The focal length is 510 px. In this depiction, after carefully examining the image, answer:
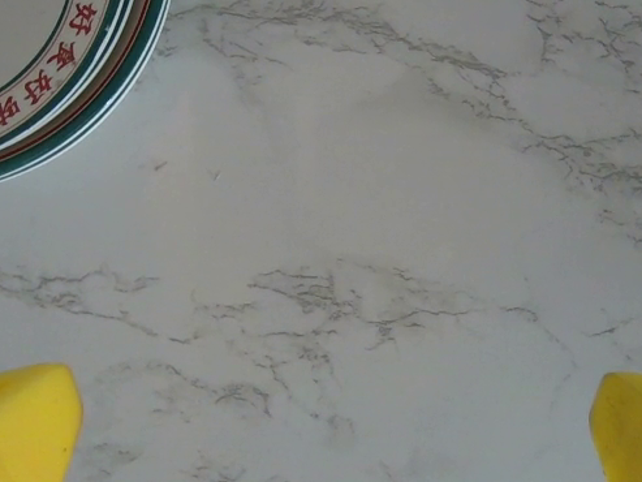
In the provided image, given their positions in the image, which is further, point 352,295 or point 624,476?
point 352,295

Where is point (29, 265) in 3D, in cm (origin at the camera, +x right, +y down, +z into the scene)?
(-12.9, 1.1, 22.7)

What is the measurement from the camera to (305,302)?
231 millimetres

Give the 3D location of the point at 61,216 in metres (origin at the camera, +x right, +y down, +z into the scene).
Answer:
(-0.115, -0.011, 0.227)

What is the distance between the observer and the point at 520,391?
0.235 m

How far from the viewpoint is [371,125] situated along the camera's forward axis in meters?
0.229

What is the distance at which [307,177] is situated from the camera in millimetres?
229

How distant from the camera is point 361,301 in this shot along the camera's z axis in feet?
0.759

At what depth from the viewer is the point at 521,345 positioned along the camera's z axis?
0.768ft

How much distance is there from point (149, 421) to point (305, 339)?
0.261 ft

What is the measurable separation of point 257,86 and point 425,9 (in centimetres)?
8.4

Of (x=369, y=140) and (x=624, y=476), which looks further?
(x=369, y=140)

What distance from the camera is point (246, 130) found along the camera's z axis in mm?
227

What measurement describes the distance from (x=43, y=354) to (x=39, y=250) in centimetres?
4.6

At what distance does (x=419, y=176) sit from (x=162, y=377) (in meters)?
0.147

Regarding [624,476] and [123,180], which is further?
[123,180]

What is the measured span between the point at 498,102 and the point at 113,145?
0.174 metres

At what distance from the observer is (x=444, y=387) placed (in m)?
0.234

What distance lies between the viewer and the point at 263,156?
0.228 metres

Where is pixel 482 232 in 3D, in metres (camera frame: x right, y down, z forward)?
(0.074, -0.004, 0.232)
